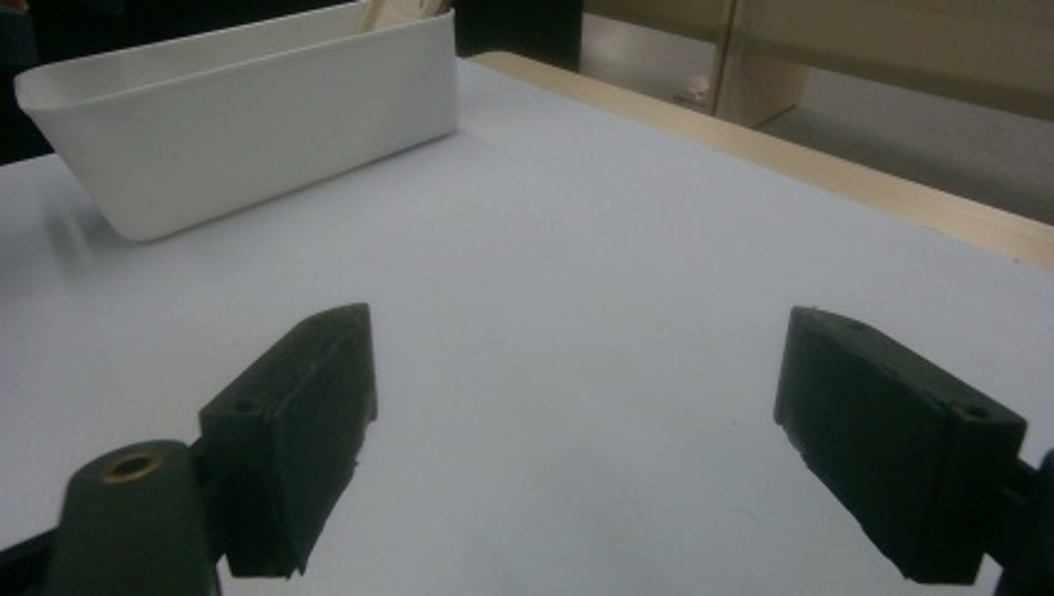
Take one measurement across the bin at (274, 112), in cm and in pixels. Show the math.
True size ~ 25.9 cm
Opposite edges: (62, 159), (456, 78)
Size in the image = sqrt((456 - 62)**2 + (159 - 78)**2) = 402 px
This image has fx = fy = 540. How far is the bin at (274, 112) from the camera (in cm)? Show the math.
Depth = focal length * true size / size in the image = 540 * 25.9 / 402 = 34.8 cm
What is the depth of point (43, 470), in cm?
22.7
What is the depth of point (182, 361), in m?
0.272
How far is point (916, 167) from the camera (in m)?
1.727
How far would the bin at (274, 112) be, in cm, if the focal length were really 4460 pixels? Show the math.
Depth = focal length * true size / size in the image = 4460 * 25.9 / 402 = 287.3 cm
